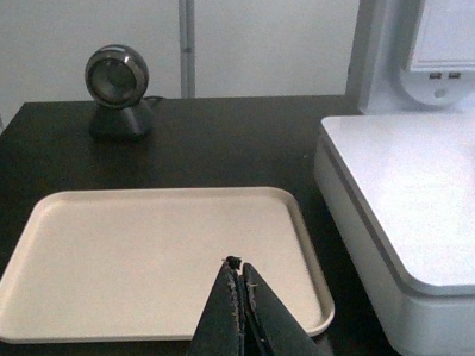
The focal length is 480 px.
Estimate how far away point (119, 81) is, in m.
0.688
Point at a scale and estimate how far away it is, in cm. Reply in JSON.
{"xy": [455, 32], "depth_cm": 55.1}
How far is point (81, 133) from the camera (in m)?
0.732
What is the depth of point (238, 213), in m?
0.545
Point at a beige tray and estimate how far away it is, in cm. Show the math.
Pixel: (107, 264)
Edge pixels: (6, 268), (315, 260)
Span in the image = √((315 − 6)² + (268 − 260)²) = 309 px
Actual span ≈ 30.2 cm
Distance = focal length × actual span / span in the image = 480 × 30.2 / 309 = 46.9 cm
